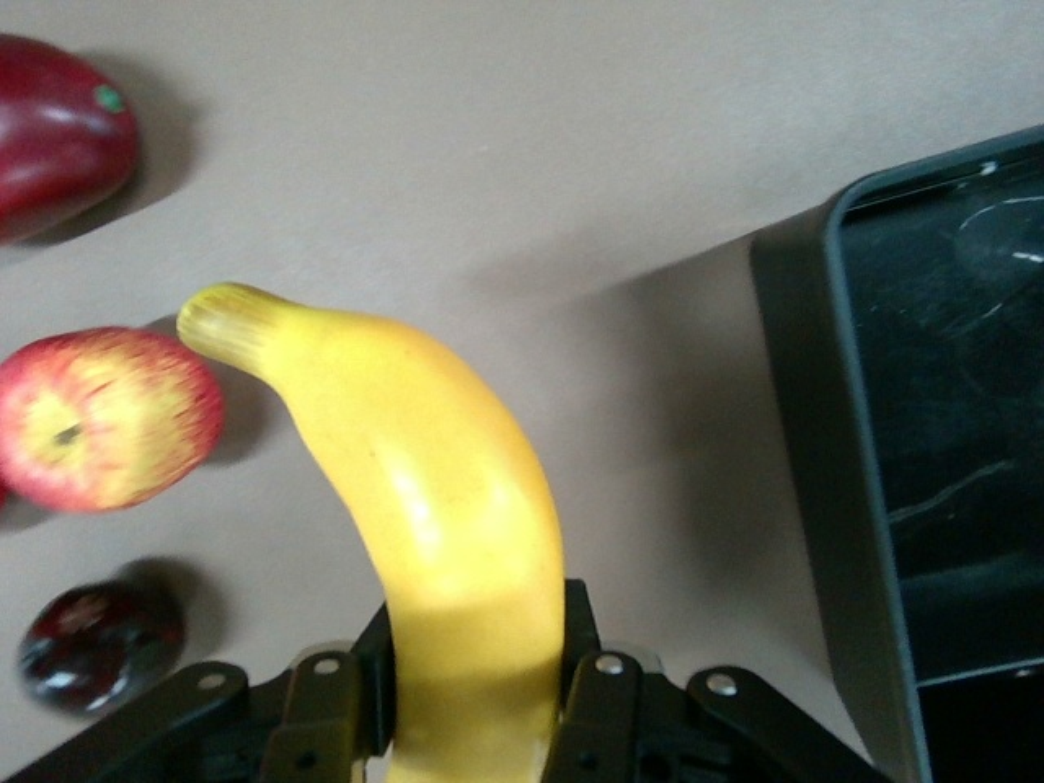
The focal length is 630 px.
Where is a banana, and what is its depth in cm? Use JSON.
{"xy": [433, 465], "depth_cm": 11.5}
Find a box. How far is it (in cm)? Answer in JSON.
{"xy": [901, 292], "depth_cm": 25.4}
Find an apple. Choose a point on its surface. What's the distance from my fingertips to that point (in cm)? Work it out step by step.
Where the fingertips would meet: pixel (487, 637), depth ≈ 16.4 cm
Apple: pixel (110, 408), depth ≈ 22.0 cm
Forward = object depth − fingertip depth = 22.0 − 16.4 = 5.6 cm
Right of the fingertips ≈ -13.6 cm
Down from the fingertips ≈ -5.9 cm
Total distance = √(forward² + right² + down²) = √(5.6² + (-13.6)² + (-5.9)²) = 15.8 cm
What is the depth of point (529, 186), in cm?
25.5
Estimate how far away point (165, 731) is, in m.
0.097
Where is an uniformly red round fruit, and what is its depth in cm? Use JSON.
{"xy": [67, 121], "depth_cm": 21.7}
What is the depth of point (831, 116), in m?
0.243
